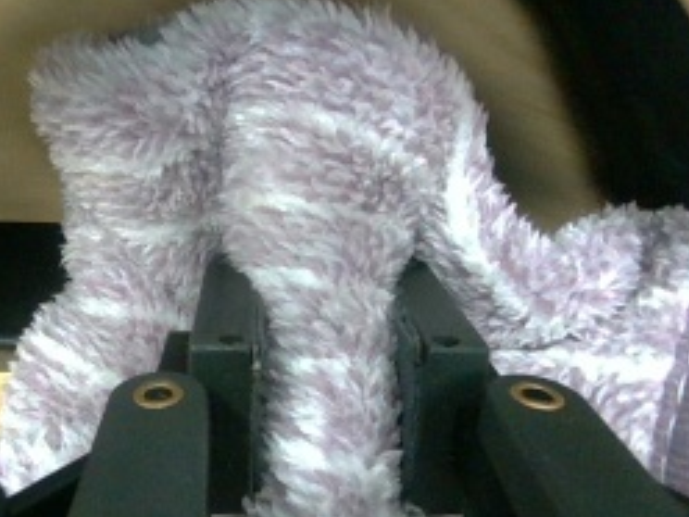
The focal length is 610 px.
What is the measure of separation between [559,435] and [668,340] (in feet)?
0.16

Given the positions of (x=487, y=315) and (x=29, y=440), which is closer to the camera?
(x=29, y=440)

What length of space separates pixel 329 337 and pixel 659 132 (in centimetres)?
14.1

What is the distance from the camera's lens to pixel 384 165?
9.6 centimetres

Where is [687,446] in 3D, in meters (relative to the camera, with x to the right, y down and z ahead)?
(0.052, 0.029, 0.102)

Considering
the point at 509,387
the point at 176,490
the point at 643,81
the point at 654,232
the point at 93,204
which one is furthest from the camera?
the point at 643,81

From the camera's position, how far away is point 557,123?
0.18m

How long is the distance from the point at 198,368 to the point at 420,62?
69mm

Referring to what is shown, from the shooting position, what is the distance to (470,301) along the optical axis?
10.3cm

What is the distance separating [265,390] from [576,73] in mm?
154

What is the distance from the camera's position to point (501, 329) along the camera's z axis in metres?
0.10

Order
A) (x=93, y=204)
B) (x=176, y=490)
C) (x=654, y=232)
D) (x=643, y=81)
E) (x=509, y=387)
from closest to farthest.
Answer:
(x=176, y=490) < (x=509, y=387) < (x=93, y=204) < (x=654, y=232) < (x=643, y=81)

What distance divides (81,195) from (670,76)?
0.588 feet

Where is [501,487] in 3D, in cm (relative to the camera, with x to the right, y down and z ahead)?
(1.7, 2.5, 6.9)

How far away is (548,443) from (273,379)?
37 millimetres

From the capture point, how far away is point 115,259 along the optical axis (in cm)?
9.3

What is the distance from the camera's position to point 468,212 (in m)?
0.10

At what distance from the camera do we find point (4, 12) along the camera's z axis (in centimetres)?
16.1

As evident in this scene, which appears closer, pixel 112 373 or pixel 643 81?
pixel 112 373

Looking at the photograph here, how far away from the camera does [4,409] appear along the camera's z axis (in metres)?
0.09

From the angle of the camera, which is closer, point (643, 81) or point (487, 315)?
point (487, 315)

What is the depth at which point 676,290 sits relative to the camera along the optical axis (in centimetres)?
10.7

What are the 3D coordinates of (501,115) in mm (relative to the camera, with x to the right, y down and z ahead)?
(43, -40, 180)
